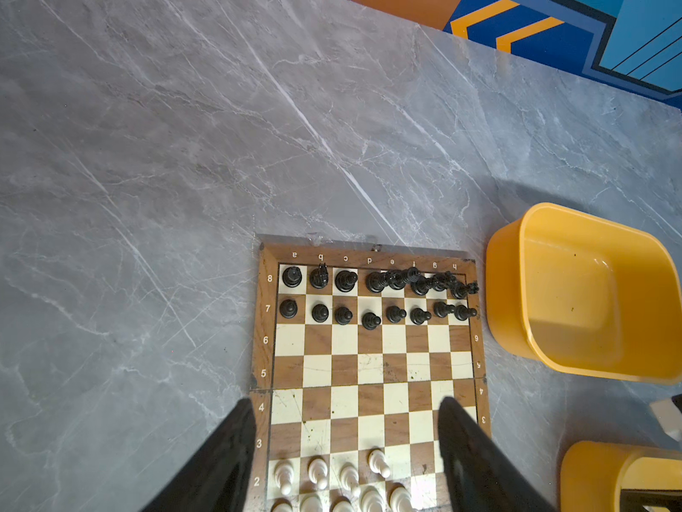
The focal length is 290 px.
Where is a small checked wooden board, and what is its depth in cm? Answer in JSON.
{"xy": [348, 391], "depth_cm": 26.3}
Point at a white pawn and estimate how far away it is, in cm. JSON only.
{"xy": [317, 470], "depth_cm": 23.5}
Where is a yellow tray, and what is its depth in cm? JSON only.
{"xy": [584, 295], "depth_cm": 38.7}
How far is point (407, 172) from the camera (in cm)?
35.2
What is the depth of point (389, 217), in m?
0.33
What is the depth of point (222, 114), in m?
0.30
